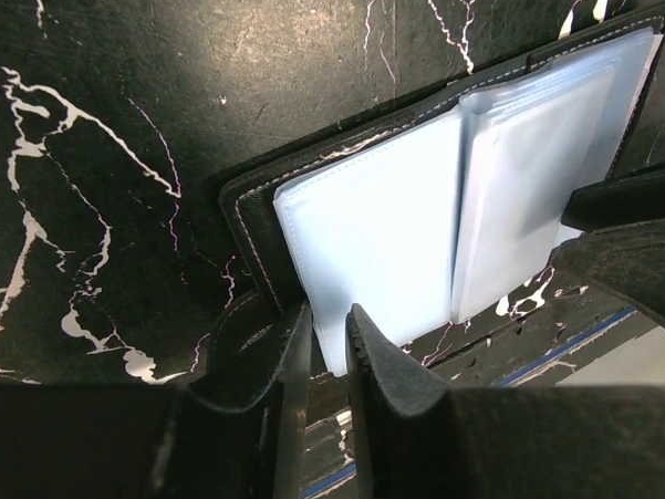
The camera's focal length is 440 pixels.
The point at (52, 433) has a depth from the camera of 3.1 centimeters.
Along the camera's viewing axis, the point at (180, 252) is 11.9 centimeters out.
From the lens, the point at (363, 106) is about 11.8 centimeters away.
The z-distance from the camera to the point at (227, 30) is 9.2 centimeters.
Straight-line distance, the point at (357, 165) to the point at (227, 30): 4.6 centimeters.
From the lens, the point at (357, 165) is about 11.8 centimeters away.
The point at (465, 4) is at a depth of 11.4 centimeters.
